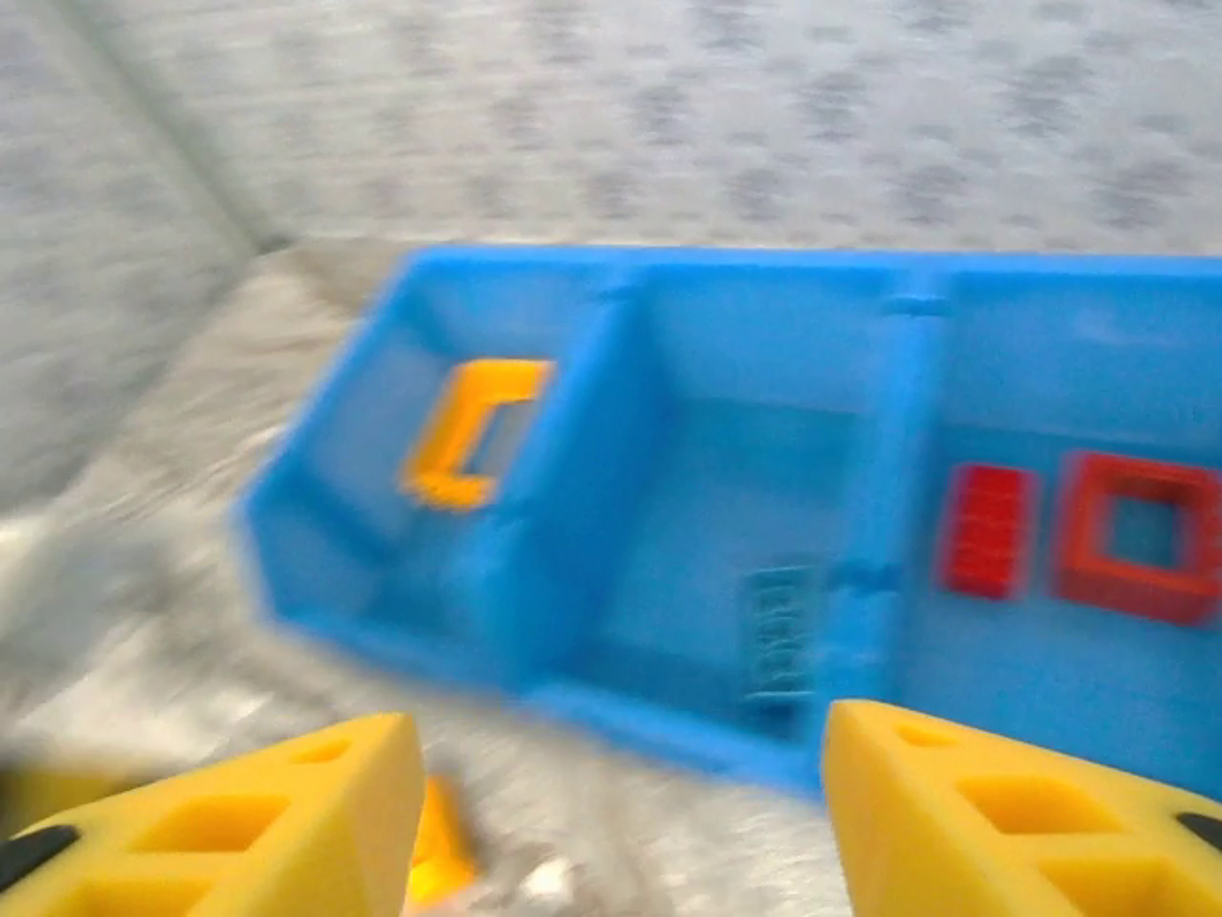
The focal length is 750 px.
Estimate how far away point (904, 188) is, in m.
0.49
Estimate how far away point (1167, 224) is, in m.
0.44
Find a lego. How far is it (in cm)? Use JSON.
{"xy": [1177, 597], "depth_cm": 31.1}
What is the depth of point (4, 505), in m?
0.63
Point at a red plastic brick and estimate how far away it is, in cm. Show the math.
Position in the image: (990, 497)
Edges: (975, 595), (996, 467)
Size in pixels = √((996 − 975)² + (595 − 467)²) = 130 px
Actual size ≈ 6.5 cm
Depth = focal length × actual size ÷ size in pixels = 750 × 6.5 ÷ 130 = 37.5 cm
